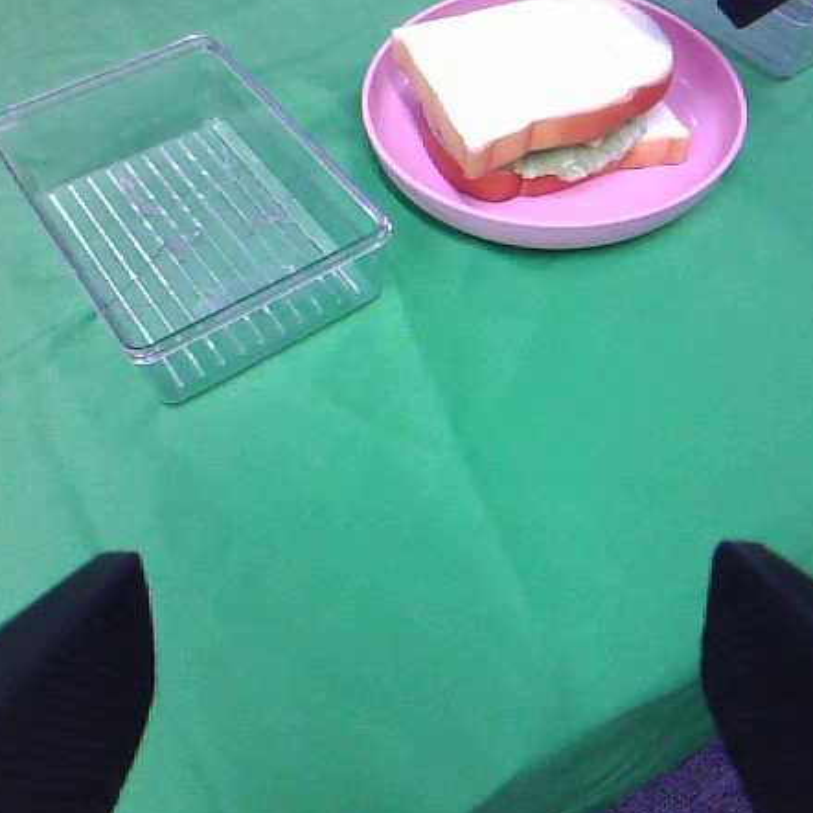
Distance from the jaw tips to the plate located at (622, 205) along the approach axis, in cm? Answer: 38.6
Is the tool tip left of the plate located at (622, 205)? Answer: Yes
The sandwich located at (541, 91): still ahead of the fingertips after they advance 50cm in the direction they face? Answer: No
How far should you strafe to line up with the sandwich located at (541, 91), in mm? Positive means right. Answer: 66
